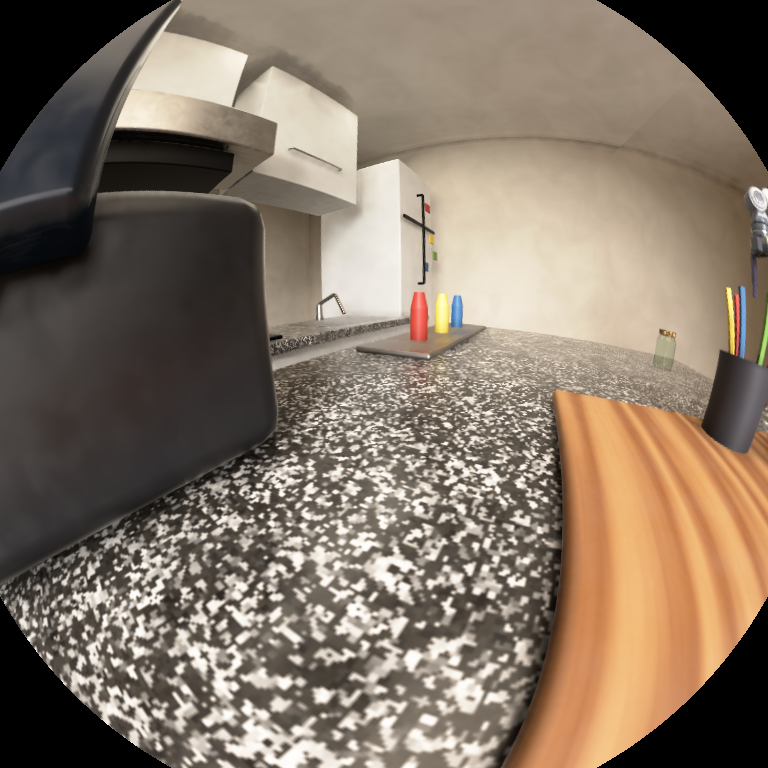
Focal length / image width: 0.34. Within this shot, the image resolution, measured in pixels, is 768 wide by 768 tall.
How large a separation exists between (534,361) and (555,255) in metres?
2.218

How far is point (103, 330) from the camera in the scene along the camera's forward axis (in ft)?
0.269

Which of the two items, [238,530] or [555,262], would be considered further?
[555,262]

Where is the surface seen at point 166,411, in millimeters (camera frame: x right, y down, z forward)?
(-134, 17, 124)

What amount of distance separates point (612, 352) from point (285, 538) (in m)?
1.036

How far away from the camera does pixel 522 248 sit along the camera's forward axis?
2.059 meters

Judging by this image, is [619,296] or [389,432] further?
[619,296]

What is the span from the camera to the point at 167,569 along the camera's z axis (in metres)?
0.084

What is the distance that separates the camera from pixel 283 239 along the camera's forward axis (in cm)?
293.2

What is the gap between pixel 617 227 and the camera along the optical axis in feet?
4.795

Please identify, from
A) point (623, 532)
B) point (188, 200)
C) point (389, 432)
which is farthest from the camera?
point (389, 432)

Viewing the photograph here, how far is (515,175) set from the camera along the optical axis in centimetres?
180.9

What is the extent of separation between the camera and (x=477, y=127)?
1.606m

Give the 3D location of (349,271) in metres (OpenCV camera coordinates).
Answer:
(-0.305, -0.993, 2.179)

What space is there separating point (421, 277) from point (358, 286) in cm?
59.4

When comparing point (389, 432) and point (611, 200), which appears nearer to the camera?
point (389, 432)

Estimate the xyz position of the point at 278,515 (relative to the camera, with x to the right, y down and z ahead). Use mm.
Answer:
(-65, 81, 141)

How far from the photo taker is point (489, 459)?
19.6 centimetres

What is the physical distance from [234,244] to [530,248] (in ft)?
8.781

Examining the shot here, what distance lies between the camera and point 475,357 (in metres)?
0.538

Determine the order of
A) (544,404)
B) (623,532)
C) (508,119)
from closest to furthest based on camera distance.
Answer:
1. (623,532)
2. (544,404)
3. (508,119)

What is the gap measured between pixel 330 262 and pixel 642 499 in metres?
2.556

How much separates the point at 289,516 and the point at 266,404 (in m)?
0.093
